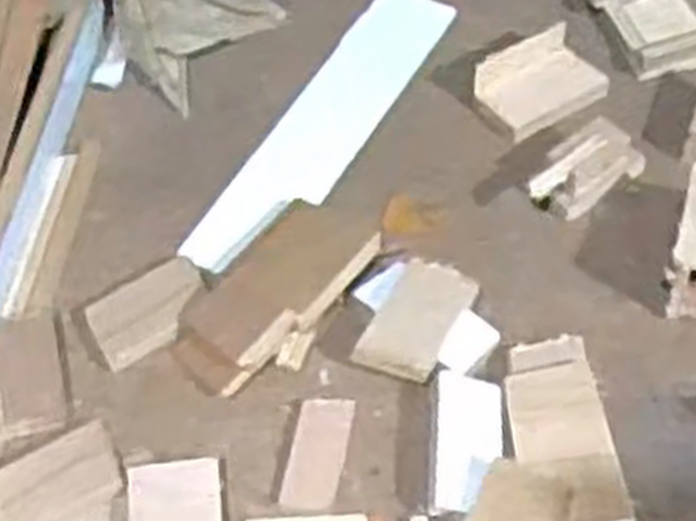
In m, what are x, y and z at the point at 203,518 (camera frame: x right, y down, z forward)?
(-0.091, 0.163, 0.749)

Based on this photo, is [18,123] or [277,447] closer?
[277,447]

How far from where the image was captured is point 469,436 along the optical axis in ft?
2.50

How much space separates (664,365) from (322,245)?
254 millimetres

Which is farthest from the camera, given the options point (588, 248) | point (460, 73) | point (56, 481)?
point (460, 73)

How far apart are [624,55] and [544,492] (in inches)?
16.25

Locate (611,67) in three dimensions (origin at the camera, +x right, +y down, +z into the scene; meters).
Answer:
(0.216, -0.159, 0.979)

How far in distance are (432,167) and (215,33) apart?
0.756ft

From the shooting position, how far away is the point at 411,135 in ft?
3.07

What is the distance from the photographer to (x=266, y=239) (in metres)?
0.88

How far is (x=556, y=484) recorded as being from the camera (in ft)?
2.34

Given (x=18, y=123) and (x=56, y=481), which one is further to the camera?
(x=18, y=123)

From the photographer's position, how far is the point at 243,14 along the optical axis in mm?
1008

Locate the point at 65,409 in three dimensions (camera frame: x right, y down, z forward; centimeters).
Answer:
(-19.3, 10.2, 81.0)

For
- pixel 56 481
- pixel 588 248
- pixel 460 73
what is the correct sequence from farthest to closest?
pixel 460 73, pixel 588 248, pixel 56 481

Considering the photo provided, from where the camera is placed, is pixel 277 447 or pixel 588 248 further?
pixel 588 248

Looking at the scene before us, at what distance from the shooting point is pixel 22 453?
0.79 meters

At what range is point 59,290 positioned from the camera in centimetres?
85.6

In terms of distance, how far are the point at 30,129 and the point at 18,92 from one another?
0.03 metres

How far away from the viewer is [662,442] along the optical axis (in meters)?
0.77

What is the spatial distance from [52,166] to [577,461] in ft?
1.50

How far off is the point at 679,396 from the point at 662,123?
0.803 ft

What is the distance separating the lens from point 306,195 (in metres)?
0.91
